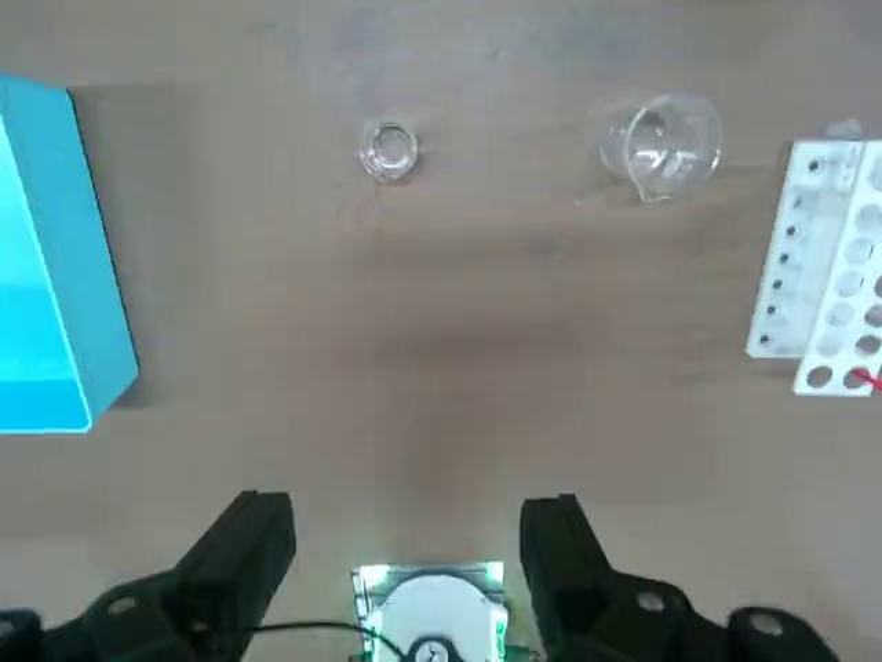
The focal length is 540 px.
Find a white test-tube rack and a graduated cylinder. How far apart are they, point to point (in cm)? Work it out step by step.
White test-tube rack: at (827, 275), depth ≈ 45.2 cm
Graduated cylinder: at (663, 142), depth ≈ 50.4 cm
Offset across the image ≈ 17.8 cm
Depth offset = 50.4 − 45.2 = 5.2 cm
Total distance = √(offset across the image² + depth offset²) = √(17.8² + 5.2²) = 18.5 cm
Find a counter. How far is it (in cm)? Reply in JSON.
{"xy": [443, 346], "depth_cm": 58.4}
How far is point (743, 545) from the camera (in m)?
0.674
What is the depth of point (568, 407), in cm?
60.8
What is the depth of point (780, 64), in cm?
47.9
